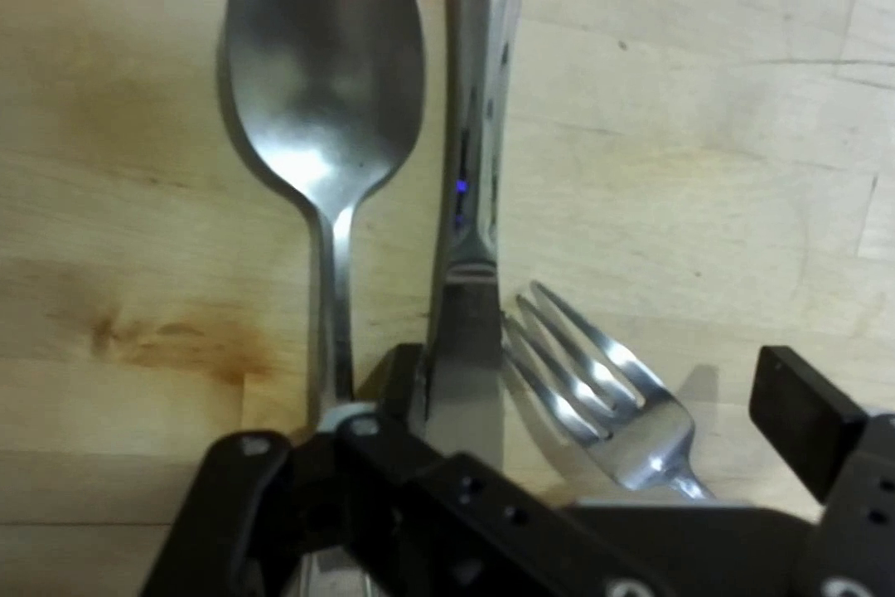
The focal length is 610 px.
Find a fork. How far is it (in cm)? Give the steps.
Pixel: (632, 432)
Edge pixels: (571, 437), (647, 366)
Size in pixels = √((647 − 571)² + (437 − 366)²) = 104 px
True size ≈ 2.8 cm
Depth = focal length × true size ÷ size in pixels = 610 × 2.8 ÷ 104 = 16.4 cm
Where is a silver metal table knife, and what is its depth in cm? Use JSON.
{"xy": [463, 403], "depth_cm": 16.0}
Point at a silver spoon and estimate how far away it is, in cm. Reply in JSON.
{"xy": [323, 55], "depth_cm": 13.5}
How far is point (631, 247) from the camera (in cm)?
16.4
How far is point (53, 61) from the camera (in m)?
0.131
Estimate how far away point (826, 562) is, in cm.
7.3
